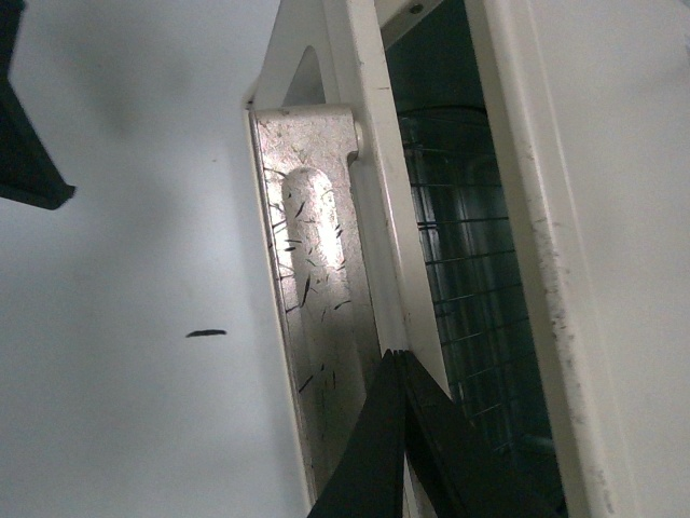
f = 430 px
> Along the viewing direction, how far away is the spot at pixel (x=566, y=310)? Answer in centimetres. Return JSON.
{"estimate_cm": 10.8}
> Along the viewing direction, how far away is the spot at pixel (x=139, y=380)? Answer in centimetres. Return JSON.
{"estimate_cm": 23.6}
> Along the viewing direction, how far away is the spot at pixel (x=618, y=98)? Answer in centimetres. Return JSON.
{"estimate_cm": 14.4}
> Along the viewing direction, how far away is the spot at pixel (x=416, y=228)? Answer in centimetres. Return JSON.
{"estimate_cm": 10.2}
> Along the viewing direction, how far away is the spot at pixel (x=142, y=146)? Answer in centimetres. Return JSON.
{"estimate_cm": 25.3}
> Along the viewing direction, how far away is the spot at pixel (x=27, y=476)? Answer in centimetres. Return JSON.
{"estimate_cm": 20.6}
